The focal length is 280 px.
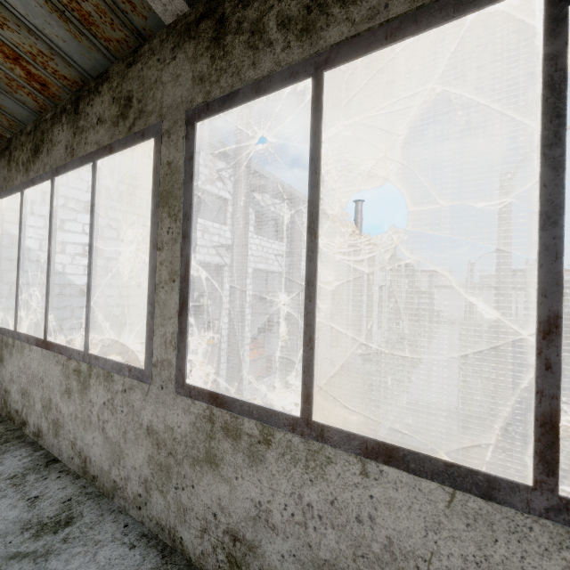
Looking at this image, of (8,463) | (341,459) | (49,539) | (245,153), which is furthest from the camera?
(245,153)

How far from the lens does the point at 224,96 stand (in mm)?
1412

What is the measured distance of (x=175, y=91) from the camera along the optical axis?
1604 millimetres

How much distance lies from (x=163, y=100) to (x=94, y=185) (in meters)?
0.85

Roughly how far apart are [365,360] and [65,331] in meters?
21.3

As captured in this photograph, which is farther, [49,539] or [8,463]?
[8,463]

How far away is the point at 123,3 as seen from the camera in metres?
1.61

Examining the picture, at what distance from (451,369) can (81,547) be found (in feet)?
88.2

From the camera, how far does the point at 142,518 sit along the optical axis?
1643 millimetres

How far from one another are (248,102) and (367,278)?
81.7 ft

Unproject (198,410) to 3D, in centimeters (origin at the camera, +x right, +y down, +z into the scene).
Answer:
(-44, 63, 143)

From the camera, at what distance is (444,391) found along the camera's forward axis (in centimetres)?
1792

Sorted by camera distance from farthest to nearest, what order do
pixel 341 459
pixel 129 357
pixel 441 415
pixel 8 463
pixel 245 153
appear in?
pixel 441 415 > pixel 245 153 > pixel 129 357 > pixel 8 463 > pixel 341 459

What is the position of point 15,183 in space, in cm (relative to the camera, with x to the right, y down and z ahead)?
(-275, -103, 291)

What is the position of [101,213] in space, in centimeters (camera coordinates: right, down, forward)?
(-461, -180, 714)

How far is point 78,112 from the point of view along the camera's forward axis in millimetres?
2221

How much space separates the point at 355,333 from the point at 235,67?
21.2 m

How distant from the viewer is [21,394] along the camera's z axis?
8.70ft

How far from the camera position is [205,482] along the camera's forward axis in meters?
1.39

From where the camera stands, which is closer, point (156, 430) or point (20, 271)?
point (156, 430)

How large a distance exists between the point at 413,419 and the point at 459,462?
15258mm

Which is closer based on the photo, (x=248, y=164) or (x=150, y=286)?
(x=150, y=286)

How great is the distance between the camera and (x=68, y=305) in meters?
6.58
